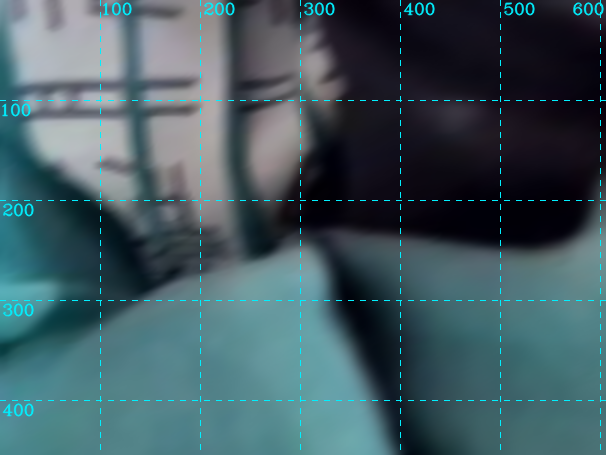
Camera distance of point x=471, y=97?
Looks like 62 millimetres.
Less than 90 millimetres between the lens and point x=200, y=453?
yes
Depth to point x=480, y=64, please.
Roughly 61 millimetres from the viewpoint.
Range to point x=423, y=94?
64 millimetres or so.
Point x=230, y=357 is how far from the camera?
It's 59 millimetres away.
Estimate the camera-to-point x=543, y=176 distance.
The depth is 60 millimetres.
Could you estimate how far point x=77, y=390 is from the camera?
It's 66 millimetres away.
